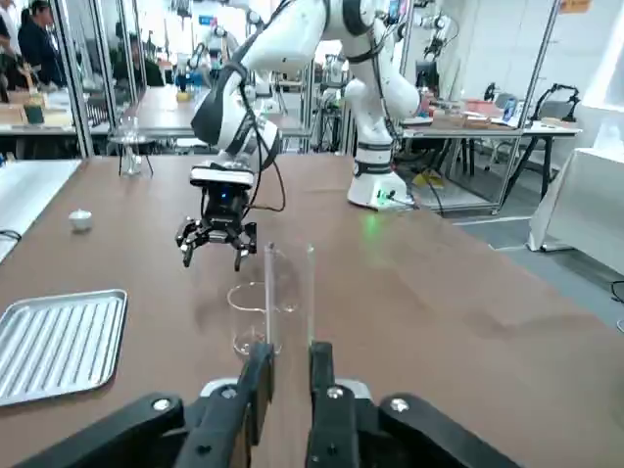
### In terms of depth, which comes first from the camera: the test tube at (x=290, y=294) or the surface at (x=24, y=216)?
Weighing the test tube at (x=290, y=294) against the surface at (x=24, y=216) for camera distance, the nearer is the test tube at (x=290, y=294).

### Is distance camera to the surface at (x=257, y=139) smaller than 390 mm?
No

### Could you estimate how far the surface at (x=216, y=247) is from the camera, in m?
In camera coordinates, the surface at (x=216, y=247) has a depth of 0.961 m.

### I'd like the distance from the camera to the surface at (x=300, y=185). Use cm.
The surface at (x=300, y=185) is at a depth of 143.7 cm.

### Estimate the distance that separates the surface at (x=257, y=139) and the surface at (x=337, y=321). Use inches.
In the real scene, the surface at (x=257, y=139) and the surface at (x=337, y=321) are separated by 16.6 in, point to point.

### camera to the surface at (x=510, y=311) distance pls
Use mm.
Relative to the camera, the surface at (x=510, y=311) sits at a depth of 779 mm.

